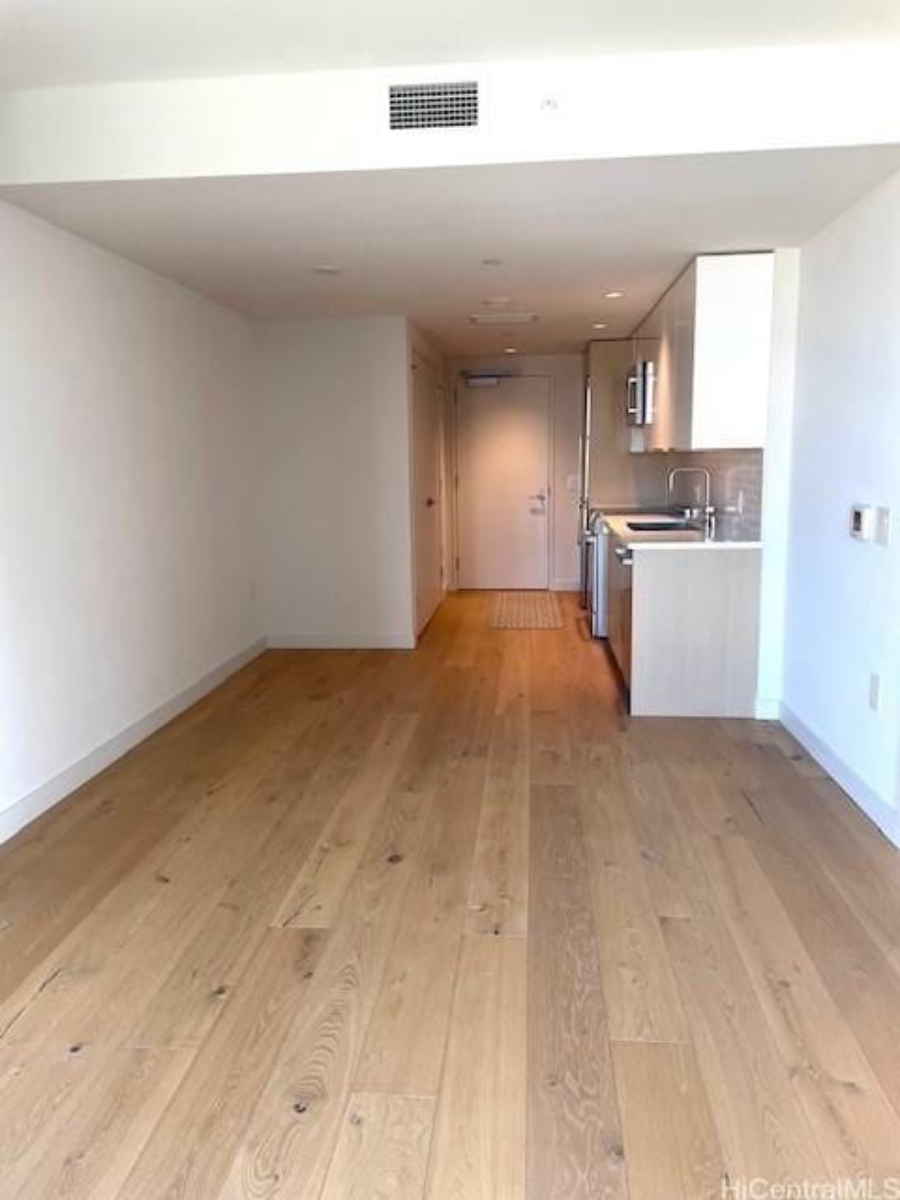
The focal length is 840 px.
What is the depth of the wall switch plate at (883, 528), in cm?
305.5
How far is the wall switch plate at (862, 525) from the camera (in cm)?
320.4
